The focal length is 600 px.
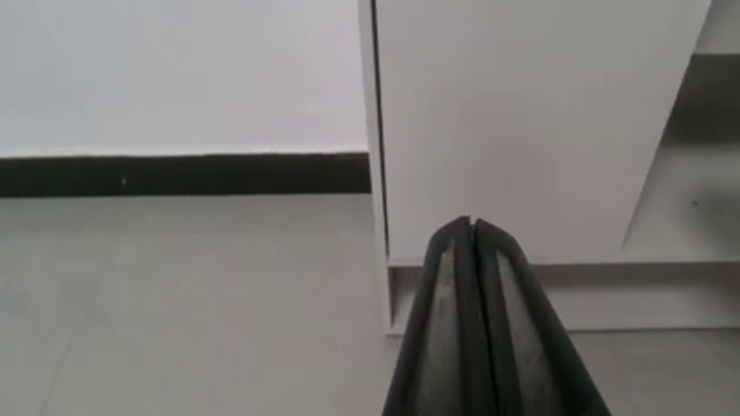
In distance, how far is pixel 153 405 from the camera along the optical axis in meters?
0.594

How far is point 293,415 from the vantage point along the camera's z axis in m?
0.578

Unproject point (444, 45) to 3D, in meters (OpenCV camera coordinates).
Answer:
(0.049, -0.105, 0.400)

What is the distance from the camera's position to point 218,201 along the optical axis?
0.775 m

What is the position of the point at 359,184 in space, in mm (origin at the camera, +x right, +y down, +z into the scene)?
(-11, -28, 774)

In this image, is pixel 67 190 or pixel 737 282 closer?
pixel 737 282

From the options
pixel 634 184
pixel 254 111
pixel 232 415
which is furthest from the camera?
pixel 254 111

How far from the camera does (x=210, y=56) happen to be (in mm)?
679

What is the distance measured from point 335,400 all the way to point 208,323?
0.171 meters

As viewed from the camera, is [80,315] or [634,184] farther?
[80,315]

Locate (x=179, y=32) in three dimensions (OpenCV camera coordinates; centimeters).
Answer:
(-19.5, -18.0, 66.2)

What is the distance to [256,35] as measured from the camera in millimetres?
660

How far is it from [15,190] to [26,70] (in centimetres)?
17.6

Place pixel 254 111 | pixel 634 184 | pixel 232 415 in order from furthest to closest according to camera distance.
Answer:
1. pixel 254 111
2. pixel 232 415
3. pixel 634 184

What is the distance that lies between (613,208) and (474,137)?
0.479ft

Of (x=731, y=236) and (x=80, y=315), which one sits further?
(x=80, y=315)

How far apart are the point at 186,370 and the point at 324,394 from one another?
0.478 feet

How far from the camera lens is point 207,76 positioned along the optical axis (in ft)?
2.275

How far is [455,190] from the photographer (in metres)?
0.482

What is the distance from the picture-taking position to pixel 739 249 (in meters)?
0.529

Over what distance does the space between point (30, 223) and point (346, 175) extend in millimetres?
390

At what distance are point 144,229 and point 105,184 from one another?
0.270 ft

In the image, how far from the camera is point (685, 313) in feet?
2.029
